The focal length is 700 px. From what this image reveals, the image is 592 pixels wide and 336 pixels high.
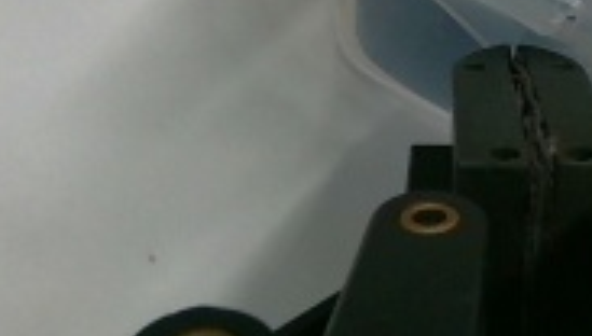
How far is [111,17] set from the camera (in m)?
0.158

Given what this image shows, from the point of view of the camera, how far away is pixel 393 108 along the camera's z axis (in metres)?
0.143

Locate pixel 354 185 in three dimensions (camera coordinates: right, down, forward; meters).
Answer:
(0.012, 0.003, 0.138)

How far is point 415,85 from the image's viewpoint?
14.0 cm

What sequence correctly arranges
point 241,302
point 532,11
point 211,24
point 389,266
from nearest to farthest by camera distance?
1. point 389,266
2. point 532,11
3. point 241,302
4. point 211,24

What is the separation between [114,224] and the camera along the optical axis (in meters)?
0.138

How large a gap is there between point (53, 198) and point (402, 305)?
96 mm

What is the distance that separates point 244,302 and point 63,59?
64 mm

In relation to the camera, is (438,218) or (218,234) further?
(218,234)

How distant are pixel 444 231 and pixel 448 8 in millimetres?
43

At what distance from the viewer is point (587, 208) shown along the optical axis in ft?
0.242

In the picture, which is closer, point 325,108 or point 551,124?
point 551,124

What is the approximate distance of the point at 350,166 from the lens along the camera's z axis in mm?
140

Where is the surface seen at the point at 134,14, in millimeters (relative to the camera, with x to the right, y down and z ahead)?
(-34, -33, 158)

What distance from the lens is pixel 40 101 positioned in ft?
0.491

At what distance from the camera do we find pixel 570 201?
0.243 feet

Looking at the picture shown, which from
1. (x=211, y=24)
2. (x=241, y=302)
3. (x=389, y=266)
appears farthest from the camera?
(x=211, y=24)

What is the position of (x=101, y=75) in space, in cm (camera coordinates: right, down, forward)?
(-3.8, -1.9, 15.1)

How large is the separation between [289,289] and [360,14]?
51mm

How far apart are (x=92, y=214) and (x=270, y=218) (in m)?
0.032

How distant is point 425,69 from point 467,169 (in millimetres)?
59

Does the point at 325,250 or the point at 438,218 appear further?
the point at 325,250

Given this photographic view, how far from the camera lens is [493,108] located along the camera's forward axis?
8.5 cm
